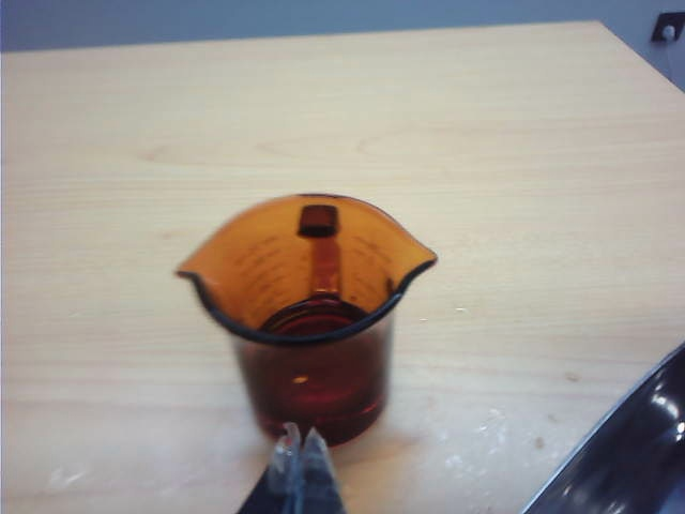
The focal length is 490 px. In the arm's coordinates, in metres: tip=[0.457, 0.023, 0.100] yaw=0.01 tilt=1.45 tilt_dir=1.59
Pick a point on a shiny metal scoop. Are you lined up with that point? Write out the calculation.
Shiny metal scoop: pixel (626, 468)
Where the gripper would land if lowered vertically: below the picture
Gap right in the picture ~ 0.074 m
Gap up in the picture ~ 0.010 m
Picture right, in the arm's axes = (cos(yaw), sin(yaw)) = (cos(0.01), sin(0.01)) = (1.000, 0.010)
Picture up, in the arm's axes = (-sin(yaw), cos(yaw)) = (-0.010, 1.000)
Move = gap right * picture right + gap up * picture up = 0.074 * (1.000, 0.010) + 0.010 * (-0.010, 1.000) = (0.074, 0.011) m
New position = tip + move = (0.457, 0.023) + (0.074, 0.011) = (0.531, 0.034) m
Distance to move = sqrt(0.074**2 + 0.011**2) = 0.075 m
Lined up (within 0.02 m)? 0.075 >= 0.02, so no
